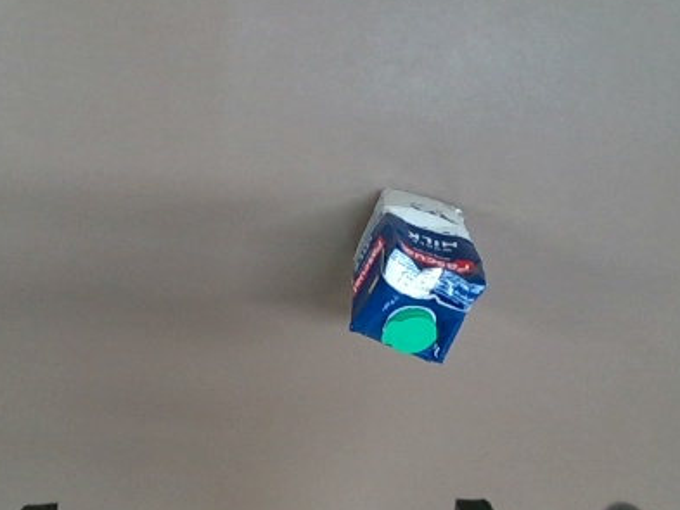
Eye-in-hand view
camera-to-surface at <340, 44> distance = 22.8 inches
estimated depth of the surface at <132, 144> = 23.4 inches
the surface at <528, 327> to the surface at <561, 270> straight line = 2.4 inches
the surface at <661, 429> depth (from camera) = 25.8 inches
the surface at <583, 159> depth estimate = 23.7 inches
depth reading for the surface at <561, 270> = 24.5 inches
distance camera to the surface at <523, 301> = 24.7 inches
